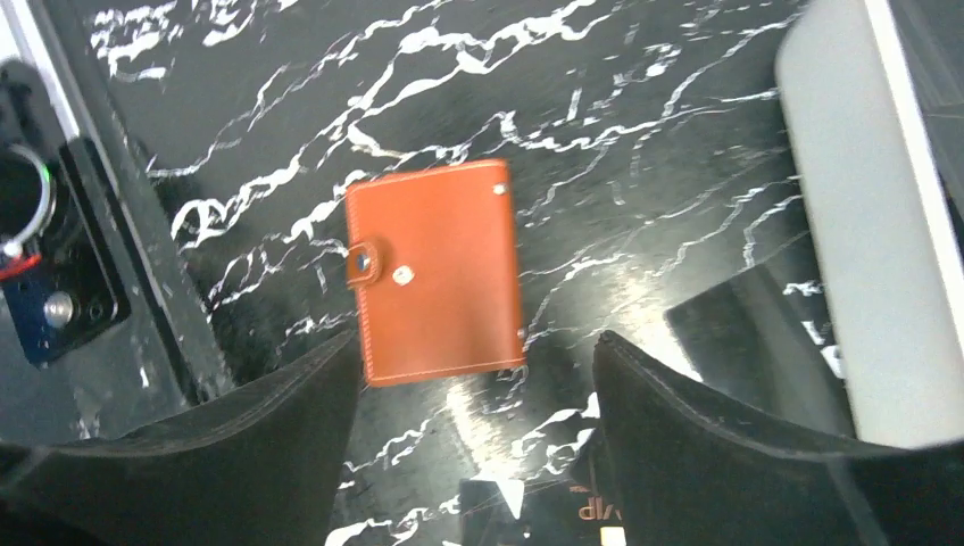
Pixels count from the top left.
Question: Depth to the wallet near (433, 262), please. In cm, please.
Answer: 24.5 cm

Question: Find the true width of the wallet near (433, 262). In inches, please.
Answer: 3.3 in

